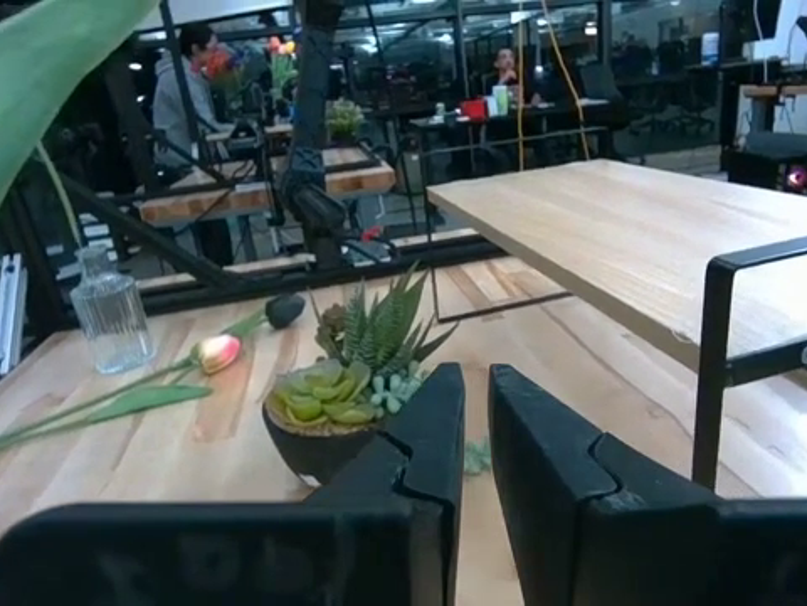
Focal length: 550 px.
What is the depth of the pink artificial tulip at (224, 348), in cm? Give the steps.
Real span ≈ 4.3 cm
Endpoints: (199, 362), (239, 341)
Span in the image = √((239 - 199)² + (362 - 341)²) = 45 px
Depth = focal length · real span / span in the image = 550 · 4.3 / 45 = 52.6 cm
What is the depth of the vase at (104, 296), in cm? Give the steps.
Real span ≈ 13.0 cm
Endpoints: (88, 248), (130, 368)
Span in the image = √((130 - 88)² + (368 - 248)²) = 127 px
Depth = focal length · real span / span in the image = 550 · 13.0 / 127 = 56.3 cm
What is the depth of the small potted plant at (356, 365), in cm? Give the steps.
Real span ≈ 12.9 cm
Endpoints: (277, 445), (420, 302)
Span in the image = √((420 - 277)² + (445 - 302)²) = 202 px
Depth = focal length · real span / span in the image = 550 · 12.9 / 202 = 35.1 cm
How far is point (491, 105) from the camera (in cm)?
351.6
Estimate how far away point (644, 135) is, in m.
3.82
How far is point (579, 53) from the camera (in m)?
3.70
